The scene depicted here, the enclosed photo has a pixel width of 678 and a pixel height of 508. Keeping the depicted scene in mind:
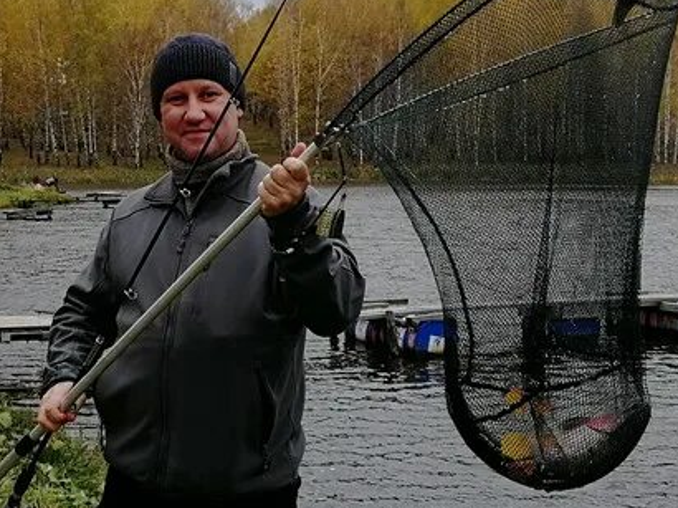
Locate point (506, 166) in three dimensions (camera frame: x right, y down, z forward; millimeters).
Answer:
(490, -261, 3580)

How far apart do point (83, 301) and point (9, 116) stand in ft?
241

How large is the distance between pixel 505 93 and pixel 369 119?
0.47m

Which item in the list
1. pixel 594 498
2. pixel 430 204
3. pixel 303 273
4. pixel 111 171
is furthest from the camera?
pixel 111 171

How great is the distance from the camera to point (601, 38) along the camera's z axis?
11.8 ft

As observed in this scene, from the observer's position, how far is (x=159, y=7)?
7530 centimetres

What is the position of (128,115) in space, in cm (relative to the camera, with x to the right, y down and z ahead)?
(-1313, -867, 7277)

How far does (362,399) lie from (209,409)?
50.3ft

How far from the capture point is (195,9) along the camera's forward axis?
251 ft

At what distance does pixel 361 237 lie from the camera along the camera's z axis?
38614 mm

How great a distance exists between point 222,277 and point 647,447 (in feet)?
44.6

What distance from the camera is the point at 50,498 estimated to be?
8.65 m

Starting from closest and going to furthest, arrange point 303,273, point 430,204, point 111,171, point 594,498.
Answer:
point 303,273 → point 430,204 → point 594,498 → point 111,171

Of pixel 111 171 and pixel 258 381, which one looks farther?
pixel 111 171

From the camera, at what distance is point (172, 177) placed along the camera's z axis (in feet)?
10.6

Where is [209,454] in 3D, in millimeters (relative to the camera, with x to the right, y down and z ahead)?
(-319, 489, 2894)

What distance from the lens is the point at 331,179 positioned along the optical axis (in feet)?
13.2

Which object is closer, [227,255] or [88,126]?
[227,255]

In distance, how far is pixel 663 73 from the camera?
3.94 metres

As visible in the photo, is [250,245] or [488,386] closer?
[250,245]

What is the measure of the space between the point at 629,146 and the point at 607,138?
0.09 meters

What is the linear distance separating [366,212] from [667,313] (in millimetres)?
26501

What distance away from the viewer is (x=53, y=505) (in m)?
8.51
